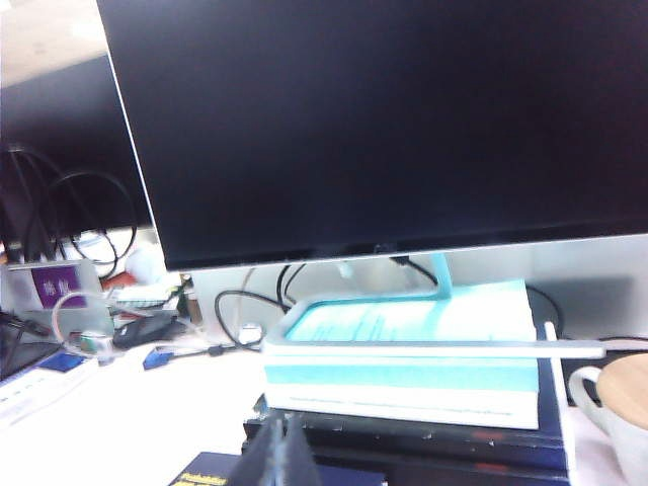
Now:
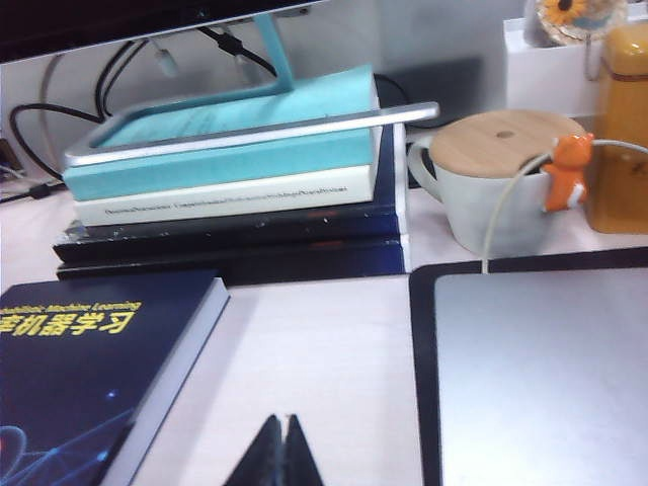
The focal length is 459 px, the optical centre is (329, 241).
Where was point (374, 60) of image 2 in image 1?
[525, 272]
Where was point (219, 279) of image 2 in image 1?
[385, 483]
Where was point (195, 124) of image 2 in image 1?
[368, 324]
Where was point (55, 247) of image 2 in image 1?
[244, 424]
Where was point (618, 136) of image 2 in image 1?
out of view
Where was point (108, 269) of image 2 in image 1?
hidden
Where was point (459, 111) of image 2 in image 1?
[610, 326]
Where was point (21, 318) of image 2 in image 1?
out of view
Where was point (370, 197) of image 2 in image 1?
[535, 426]
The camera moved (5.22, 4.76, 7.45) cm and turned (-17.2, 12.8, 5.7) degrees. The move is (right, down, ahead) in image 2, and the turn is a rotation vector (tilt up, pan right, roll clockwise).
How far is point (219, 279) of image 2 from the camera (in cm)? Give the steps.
Match in image 1: (385, 483)
Lens distortion: small
Corrected for the turn = (385, 483) rotated by (17.2, -12.8, -5.7) degrees = (296, 325)
Shift in x = 296 − 219 = 77 px
Pixels from centre = 296 − 329 = -33 px
Depth = (focal length × move right − pixels from centre × move ahead) ÷ shift = (459 × 5.22 − (-33) × 7.45) ÷ 77 = (2395.98 − (-245.85)) ÷ 77 = 2641.83 ÷ 77 = 34.3 cm
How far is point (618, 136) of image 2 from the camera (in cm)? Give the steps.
Match in image 1: out of view, so can't triangulate
Depth by eye ≈ 29.8 cm
